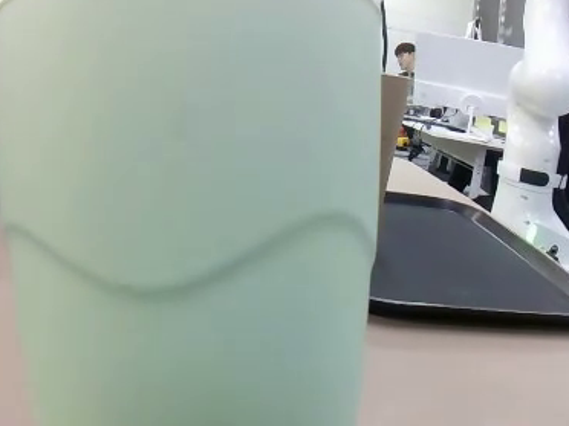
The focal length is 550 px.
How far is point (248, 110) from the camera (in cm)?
6.2
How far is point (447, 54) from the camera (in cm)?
231.8
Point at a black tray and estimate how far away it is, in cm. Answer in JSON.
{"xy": [450, 264], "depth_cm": 46.2}
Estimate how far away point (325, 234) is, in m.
0.072
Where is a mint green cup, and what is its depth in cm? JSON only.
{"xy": [185, 92], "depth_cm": 6.0}
